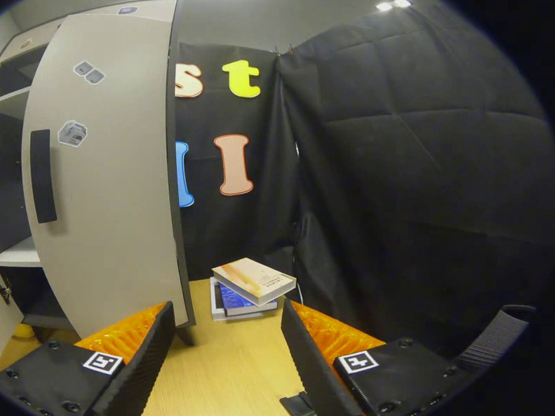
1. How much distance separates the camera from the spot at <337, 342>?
90 millimeters, roughly.
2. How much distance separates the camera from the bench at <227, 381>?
367 millimeters, roughly.
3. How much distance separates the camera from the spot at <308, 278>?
1058 millimeters, roughly.
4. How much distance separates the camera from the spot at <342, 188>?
862 millimeters, roughly.
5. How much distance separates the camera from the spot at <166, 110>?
319 millimeters, roughly.
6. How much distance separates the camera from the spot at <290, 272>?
1107 millimeters, roughly.
